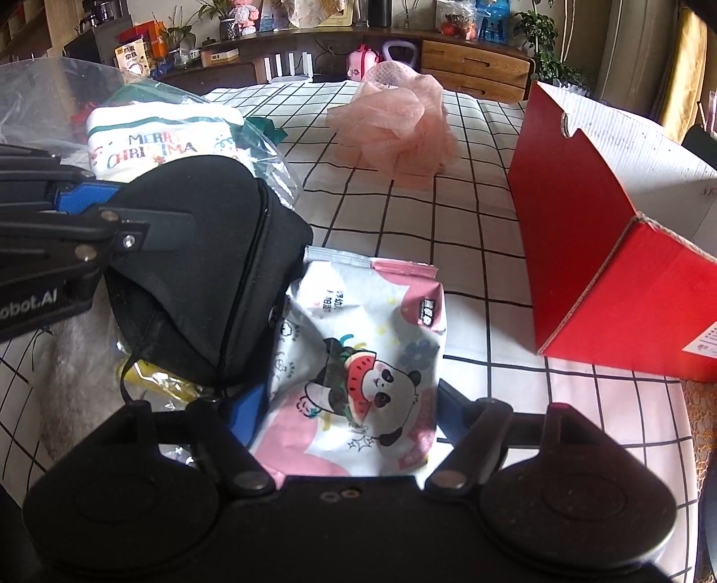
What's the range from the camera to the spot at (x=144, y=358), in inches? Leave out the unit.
4.7
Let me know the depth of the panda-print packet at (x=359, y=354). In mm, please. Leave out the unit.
147
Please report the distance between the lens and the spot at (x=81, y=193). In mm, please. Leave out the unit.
91
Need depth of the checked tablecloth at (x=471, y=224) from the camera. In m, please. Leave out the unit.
0.240
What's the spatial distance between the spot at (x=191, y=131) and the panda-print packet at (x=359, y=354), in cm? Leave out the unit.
18.3
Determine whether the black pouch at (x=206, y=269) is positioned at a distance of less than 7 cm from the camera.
nope
